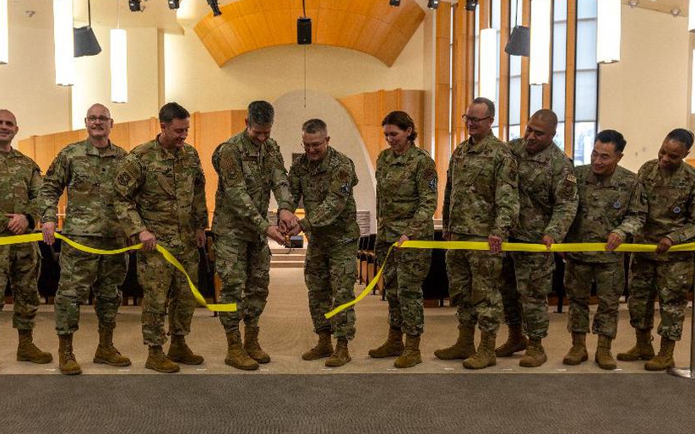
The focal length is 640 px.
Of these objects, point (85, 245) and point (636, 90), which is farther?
point (636, 90)

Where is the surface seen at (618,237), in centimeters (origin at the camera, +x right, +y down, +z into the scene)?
(162, 12, 386)

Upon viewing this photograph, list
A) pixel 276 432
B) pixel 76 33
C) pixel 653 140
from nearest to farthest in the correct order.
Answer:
1. pixel 276 432
2. pixel 76 33
3. pixel 653 140

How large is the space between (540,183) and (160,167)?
236 cm

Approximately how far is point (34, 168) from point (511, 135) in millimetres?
11689

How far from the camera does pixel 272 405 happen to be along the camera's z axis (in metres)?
3.26

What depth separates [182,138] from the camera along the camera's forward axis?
3.87m

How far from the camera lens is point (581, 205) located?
162 inches

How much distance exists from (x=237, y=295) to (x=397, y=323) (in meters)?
1.11

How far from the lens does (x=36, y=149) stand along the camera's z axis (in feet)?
44.7

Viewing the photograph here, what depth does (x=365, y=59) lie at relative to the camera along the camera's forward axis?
15586 mm

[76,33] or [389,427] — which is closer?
[389,427]

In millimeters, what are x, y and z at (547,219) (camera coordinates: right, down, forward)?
(1282, 13, 4132)

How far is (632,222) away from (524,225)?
0.64 meters

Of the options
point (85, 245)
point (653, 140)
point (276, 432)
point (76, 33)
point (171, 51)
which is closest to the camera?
point (276, 432)

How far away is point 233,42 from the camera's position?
1528 centimetres

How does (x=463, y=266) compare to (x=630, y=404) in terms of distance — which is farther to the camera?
(x=463, y=266)

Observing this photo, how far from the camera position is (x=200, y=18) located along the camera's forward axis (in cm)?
1485

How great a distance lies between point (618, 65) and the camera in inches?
495

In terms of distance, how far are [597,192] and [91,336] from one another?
3807mm

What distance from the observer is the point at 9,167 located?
4078 mm

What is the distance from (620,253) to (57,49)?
20.9 ft

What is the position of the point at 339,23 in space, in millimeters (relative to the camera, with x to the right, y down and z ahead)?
(-193, -4399, 14552)
